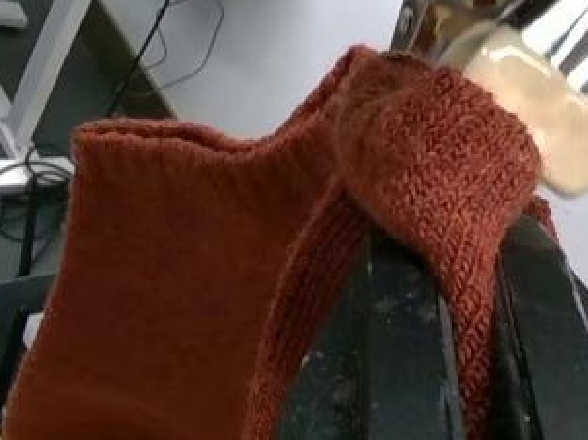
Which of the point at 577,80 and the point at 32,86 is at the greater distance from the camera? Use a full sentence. Of the pair the point at 577,80 and the point at 32,86, the one farther out is the point at 32,86.
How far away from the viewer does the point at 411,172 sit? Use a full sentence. Seen from the camera, the point at 411,172 lies at a depth of 7cm.
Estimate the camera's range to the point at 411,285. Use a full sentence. In this image, the depth of the point at 411,285 is roughly 7cm.
